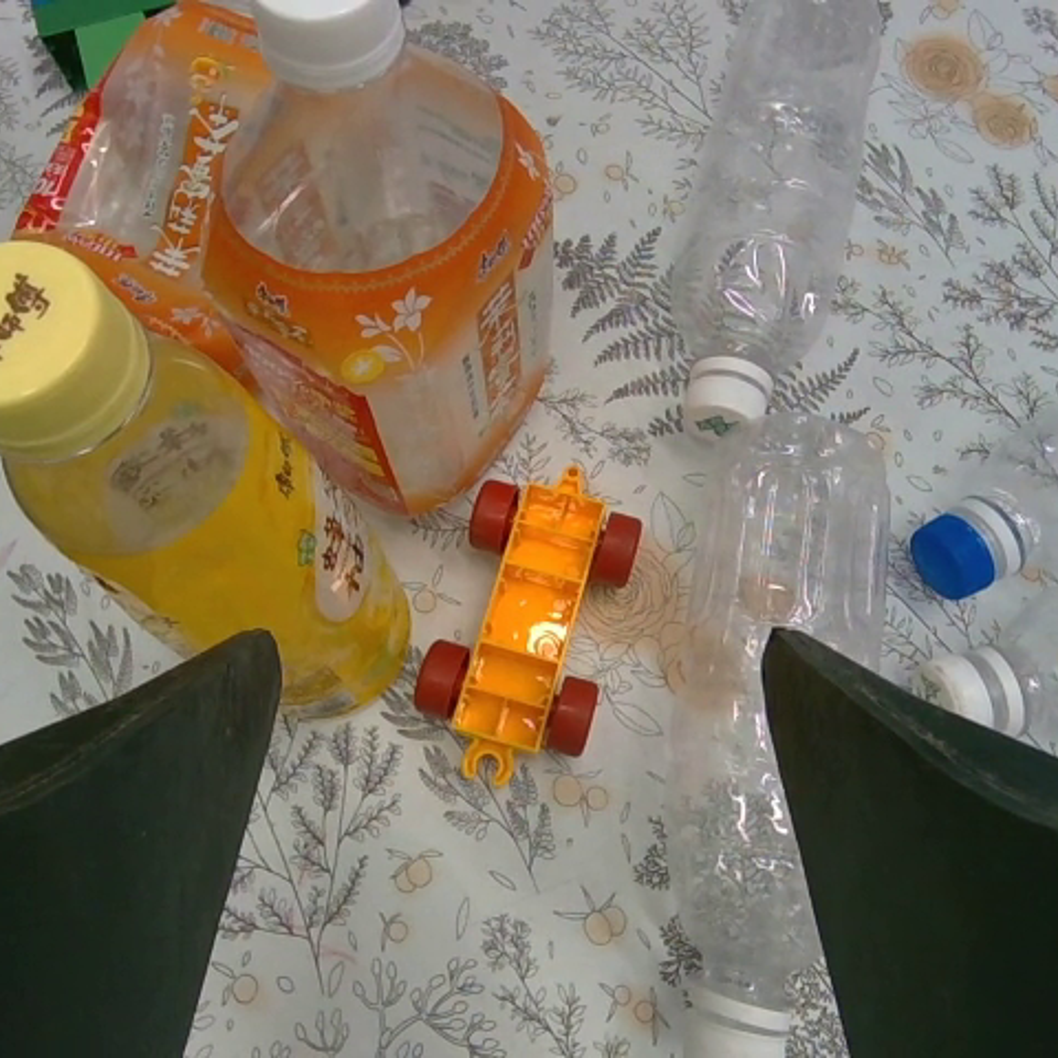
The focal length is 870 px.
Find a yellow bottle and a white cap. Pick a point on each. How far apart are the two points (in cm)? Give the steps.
Yellow bottle: pixel (157, 474), depth ≈ 15.0 cm
White cap: pixel (329, 45), depth ≈ 17.2 cm
Gap in the image plane ≈ 9.1 cm
Depth gap = 17.2 - 15.0 = 2.2 cm
Distance = sqrt(gap in the image plane^2 + depth gap^2) = sqrt(9.1^2 + 2.2^2) = 9.4 cm
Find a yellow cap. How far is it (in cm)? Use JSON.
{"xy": [25, 347], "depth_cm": 12.5}
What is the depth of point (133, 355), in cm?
13.6
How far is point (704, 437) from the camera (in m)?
0.337
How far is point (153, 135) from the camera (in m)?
0.339
